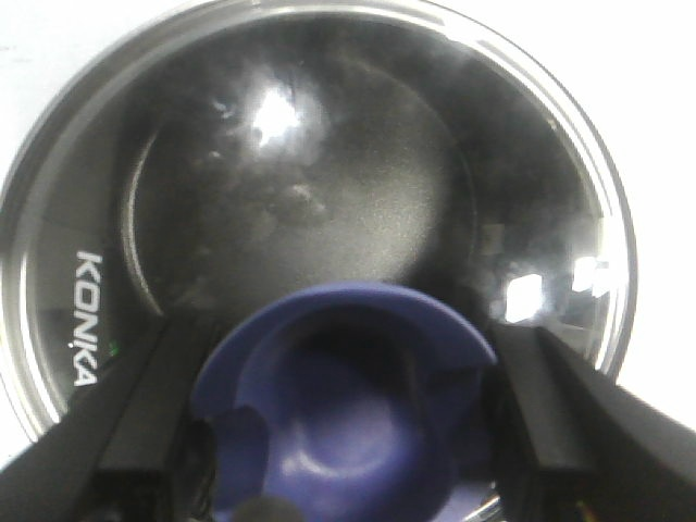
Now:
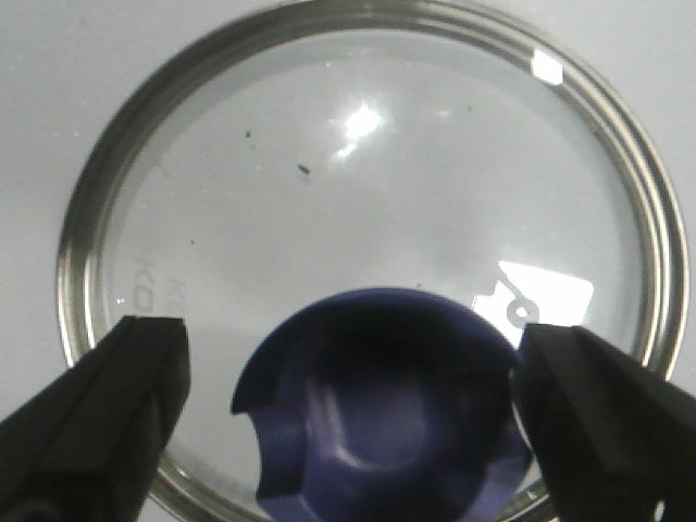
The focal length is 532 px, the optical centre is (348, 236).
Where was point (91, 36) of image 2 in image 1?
out of view
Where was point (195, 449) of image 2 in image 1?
out of view
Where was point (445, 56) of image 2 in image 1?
out of view
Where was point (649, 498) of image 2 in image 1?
on the gripper
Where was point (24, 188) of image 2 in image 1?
out of view
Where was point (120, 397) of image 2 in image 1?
on the gripper
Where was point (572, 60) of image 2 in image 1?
out of view
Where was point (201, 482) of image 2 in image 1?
out of view
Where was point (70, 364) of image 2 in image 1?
out of view
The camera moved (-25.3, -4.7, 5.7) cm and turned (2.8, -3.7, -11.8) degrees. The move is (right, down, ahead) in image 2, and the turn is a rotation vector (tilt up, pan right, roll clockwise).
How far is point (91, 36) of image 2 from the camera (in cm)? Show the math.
Same point in image 1: out of view, so can't triangulate
Depth by eye ≈ 14.1 cm
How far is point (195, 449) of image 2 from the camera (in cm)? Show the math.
Same point in image 1: out of view, so can't triangulate
Depth by eye ≈ 17.5 cm
